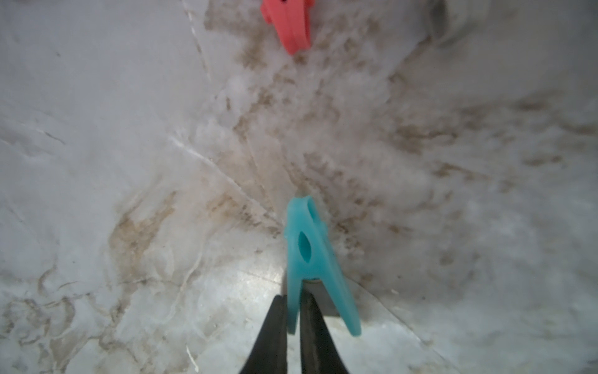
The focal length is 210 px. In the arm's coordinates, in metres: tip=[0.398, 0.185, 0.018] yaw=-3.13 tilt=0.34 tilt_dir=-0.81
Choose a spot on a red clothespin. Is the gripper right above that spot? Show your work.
Red clothespin: pixel (287, 13)
Where the gripper would land: (297, 302)
Error right in the picture ≈ 0.001 m
Error up in the picture ≈ 0.102 m
Picture right, in the arm's axes = (cos(yaw), sin(yaw)) = (cos(-3.13), sin(-3.13)) = (-1.000, -0.012)
Picture up, in the arm's axes = (-sin(yaw), cos(yaw)) = (0.012, -1.000)
Move = error right × picture right + error up × picture up = 0.001 × (-1.000, -0.012) + 0.102 × (0.012, -1.000) = (0.000, -0.102) m
Target = tip + move = (0.398, 0.185) + (0.000, -0.102) = (0.398, 0.083) m
Length of the move = √(0.000² + (-0.102)²) = 0.102 m
Lined up (within 0.02 m)? 0.102 ≥ 0.02, so no
